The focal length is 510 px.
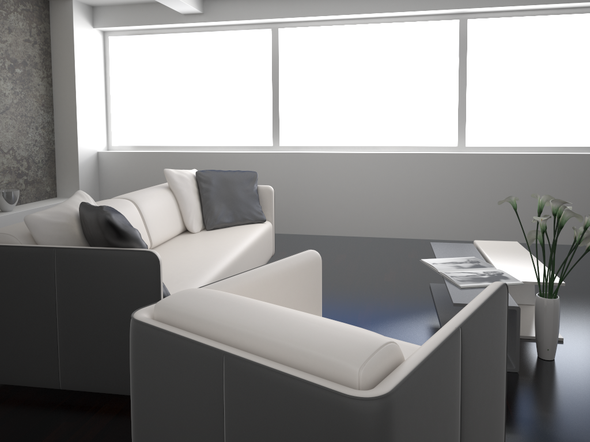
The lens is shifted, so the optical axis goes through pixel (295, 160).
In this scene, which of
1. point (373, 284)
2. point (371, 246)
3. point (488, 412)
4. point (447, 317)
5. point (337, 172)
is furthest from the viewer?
point (337, 172)

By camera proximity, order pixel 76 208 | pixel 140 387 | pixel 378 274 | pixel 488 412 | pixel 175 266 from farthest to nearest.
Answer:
pixel 378 274 → pixel 175 266 → pixel 76 208 → pixel 488 412 → pixel 140 387

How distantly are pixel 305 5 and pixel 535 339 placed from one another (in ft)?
12.3

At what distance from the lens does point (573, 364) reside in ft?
8.00

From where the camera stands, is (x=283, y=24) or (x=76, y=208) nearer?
(x=76, y=208)

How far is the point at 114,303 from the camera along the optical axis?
2060 millimetres

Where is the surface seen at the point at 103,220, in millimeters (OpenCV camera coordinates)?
(-761, 241, 2020)

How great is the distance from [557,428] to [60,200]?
486 cm

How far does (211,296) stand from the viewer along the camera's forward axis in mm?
1338

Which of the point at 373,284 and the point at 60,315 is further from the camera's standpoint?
the point at 373,284

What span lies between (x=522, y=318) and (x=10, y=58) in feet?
16.0

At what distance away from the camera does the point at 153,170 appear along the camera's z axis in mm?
5680

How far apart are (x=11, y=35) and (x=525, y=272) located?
16.0ft

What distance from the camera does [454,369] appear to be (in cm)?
121

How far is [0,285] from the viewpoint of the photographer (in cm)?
214

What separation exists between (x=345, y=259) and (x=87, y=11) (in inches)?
154

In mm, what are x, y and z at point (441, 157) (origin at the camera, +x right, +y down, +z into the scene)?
(1451, -28, 5021)

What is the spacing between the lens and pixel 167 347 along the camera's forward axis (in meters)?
1.23

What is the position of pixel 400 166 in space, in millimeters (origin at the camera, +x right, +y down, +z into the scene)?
(1065, 59, 5109)

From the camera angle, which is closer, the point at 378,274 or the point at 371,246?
the point at 378,274

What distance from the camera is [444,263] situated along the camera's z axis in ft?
9.89

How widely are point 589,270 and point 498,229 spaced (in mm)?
1037

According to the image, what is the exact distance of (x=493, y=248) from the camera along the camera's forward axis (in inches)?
135
